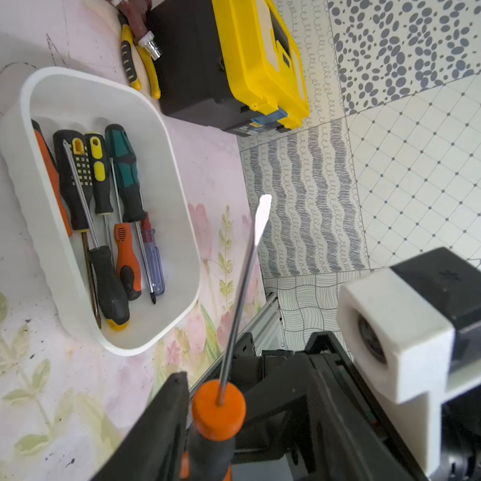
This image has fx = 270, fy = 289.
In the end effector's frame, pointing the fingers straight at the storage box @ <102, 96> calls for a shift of 15.0 cm left and 8.1 cm up.
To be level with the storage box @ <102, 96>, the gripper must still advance 24.7 cm.
